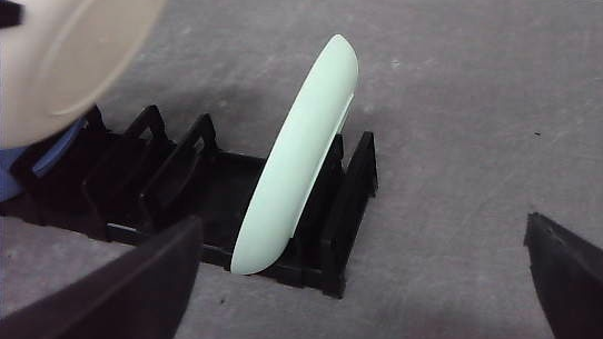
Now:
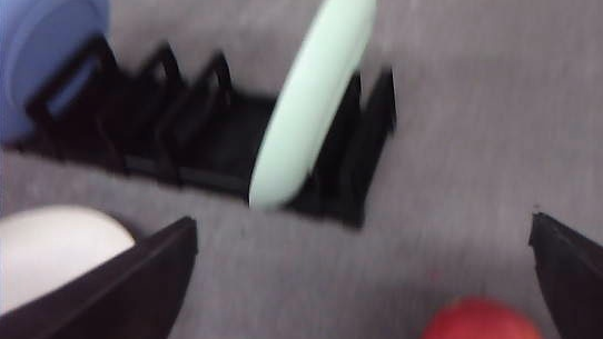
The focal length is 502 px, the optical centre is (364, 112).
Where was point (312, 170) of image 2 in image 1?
[293, 233]
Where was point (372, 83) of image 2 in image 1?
[353, 146]
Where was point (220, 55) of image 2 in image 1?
[207, 118]
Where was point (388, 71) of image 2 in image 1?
[370, 133]
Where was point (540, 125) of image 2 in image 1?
[516, 188]
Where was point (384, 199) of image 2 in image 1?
[364, 264]
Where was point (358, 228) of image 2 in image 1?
[339, 295]
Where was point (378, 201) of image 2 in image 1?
[359, 266]
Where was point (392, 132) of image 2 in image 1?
[373, 195]
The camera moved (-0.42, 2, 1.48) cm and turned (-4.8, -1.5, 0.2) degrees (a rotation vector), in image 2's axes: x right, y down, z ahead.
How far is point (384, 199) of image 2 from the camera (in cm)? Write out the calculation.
In image 1: (364, 264)
Lens distortion: small
Corrected for the turn = (364, 264) rotated by (4.8, 1.5, -0.2) degrees = (377, 219)
Disparity in y = 219 - 199 = 20 px
Pixels from centre = 219 - 112 = 107 px
Depth = (focal length × move down - pixels from centre × move ahead) / disparity = (502 × 2 - 107 × 1.48) / 20 = (1004 - 158.36) / 20 = 845.64 / 20 = 42.3 cm
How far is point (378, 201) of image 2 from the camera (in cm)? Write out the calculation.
In image 1: (359, 266)
Lens distortion: small
Corrected for the turn = (359, 266) rotated by (4.8, 1.5, -0.2) degrees = (373, 221)
Disparity in y = 221 - 201 = 20 px
Pixels from centre = 221 - 112 = 109 px
Depth = (focal length × move down - pixels from centre × move ahead) / disparity = (502 × 2 - 109 × 1.48) / 20 = (1004 - 161.32) / 20 = 842.68 / 20 = 42.1 cm
